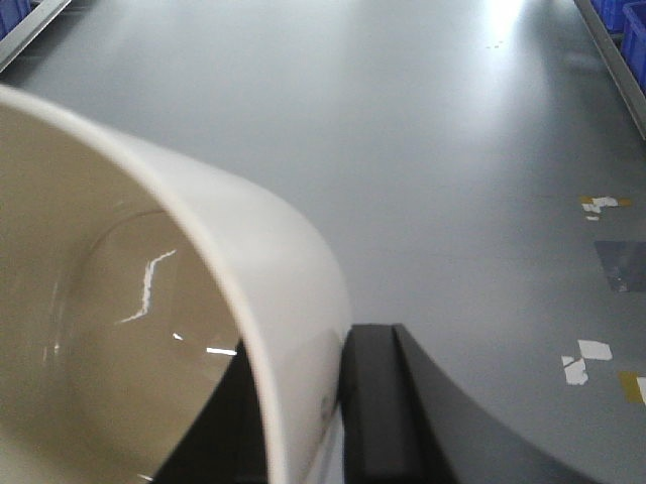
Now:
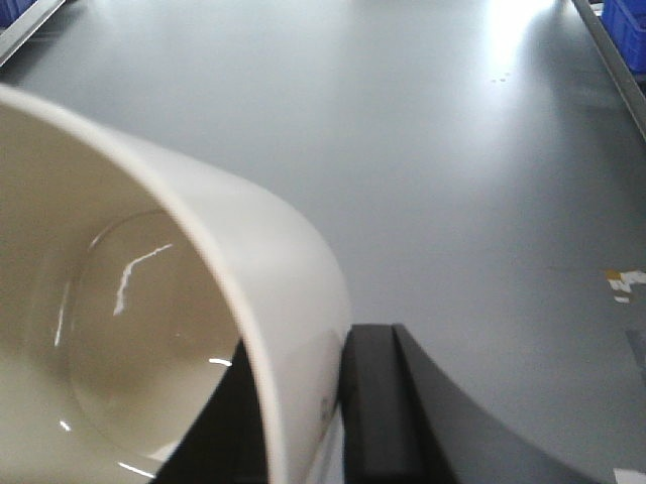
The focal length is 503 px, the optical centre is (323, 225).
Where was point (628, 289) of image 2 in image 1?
[598, 211]
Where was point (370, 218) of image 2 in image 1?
[374, 160]
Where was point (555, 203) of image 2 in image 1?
[539, 146]
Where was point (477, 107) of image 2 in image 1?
[473, 69]
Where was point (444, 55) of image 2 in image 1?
[444, 26]
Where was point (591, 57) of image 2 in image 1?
[579, 27]
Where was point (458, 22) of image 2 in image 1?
out of view
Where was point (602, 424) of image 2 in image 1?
[570, 313]
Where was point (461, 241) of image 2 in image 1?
[455, 177]
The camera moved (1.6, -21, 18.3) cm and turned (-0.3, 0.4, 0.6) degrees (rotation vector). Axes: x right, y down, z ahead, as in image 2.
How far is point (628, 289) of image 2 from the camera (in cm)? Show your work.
Match in image 1: (598, 211)
Lens distortion: too large to triangulate
Depth by eye ~ 127.9 cm
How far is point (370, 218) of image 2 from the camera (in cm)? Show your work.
Match in image 1: (374, 160)
Lens distortion: small
With the camera's turn undone = (374, 160) rotated by (0.3, -0.4, -0.6) degrees = (370, 157)
Parallax in y = 157 - 218 = -61 px
Pixels from centre = 157 - 225 = -68 px
Depth = (focal length * move down - pixels from centre * move ahead) / parallax = (503 * (-21) - (-68) * 18.3) / (-61) = (-10563 - (-1244.4)) / (-61) = -9318.6 / (-61) = 152.8 cm
